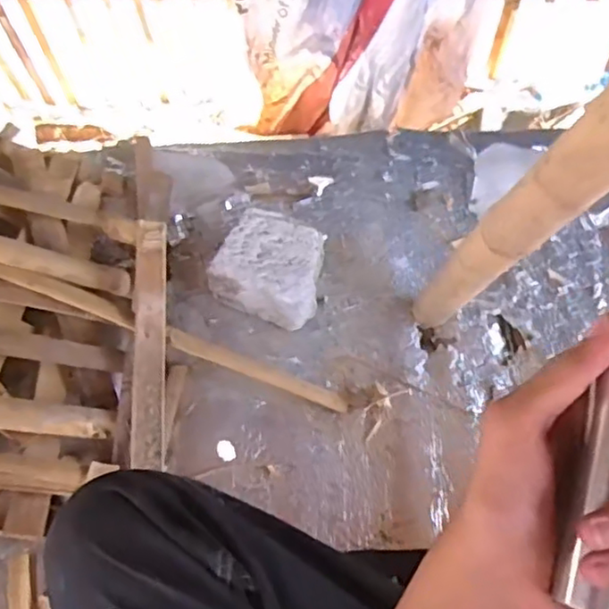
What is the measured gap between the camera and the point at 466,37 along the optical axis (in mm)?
1360

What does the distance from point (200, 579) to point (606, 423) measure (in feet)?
1.118

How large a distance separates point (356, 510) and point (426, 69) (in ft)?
3.550

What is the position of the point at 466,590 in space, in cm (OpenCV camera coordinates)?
(7.3, 12.9, 29.0)

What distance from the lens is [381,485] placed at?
722 mm

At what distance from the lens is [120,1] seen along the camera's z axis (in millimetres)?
1556

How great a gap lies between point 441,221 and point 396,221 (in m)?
0.061

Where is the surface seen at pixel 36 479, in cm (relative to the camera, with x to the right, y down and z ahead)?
(-27.1, 17.6, 64.7)

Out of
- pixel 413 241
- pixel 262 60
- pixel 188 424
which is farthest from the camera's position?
pixel 262 60

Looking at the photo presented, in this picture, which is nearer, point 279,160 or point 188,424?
point 188,424

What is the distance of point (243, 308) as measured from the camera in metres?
0.809

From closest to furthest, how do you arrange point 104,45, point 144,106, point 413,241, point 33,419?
point 33,419 < point 413,241 < point 104,45 < point 144,106

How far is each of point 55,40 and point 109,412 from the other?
1281 mm

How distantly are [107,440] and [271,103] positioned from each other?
1.078m

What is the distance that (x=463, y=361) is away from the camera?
31.11 inches

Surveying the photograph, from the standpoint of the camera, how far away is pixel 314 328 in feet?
2.688

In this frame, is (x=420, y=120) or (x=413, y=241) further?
(x=420, y=120)

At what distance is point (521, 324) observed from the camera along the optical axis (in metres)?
0.810

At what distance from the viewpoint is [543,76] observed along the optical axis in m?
1.609

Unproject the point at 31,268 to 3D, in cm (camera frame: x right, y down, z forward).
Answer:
(-31.8, -4.2, 74.7)

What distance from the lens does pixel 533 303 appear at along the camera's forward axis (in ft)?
2.698

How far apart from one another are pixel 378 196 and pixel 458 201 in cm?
11.3
